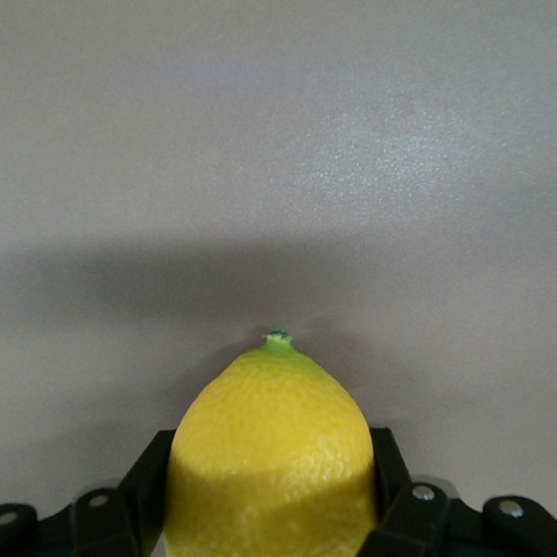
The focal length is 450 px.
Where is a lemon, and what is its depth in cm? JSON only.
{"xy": [272, 466], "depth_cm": 11.4}
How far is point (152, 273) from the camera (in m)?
0.153
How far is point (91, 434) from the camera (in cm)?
16.1
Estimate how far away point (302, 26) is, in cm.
14.3
